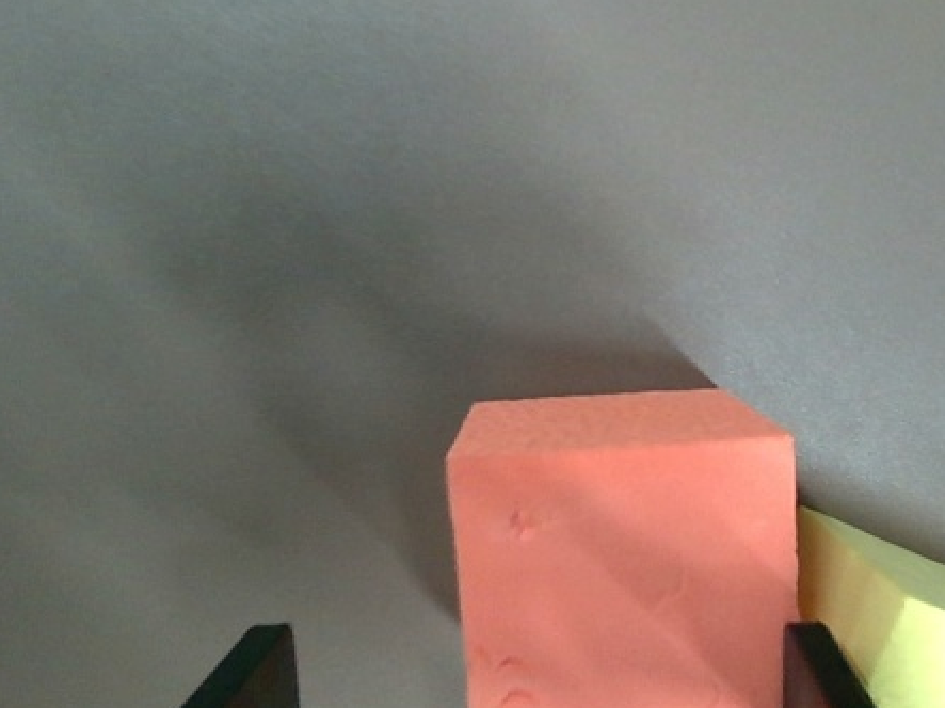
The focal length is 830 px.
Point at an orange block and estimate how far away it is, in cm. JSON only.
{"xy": [626, 521], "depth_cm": 13.9}
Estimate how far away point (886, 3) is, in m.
0.196
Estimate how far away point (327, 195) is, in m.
0.195
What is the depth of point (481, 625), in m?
0.139
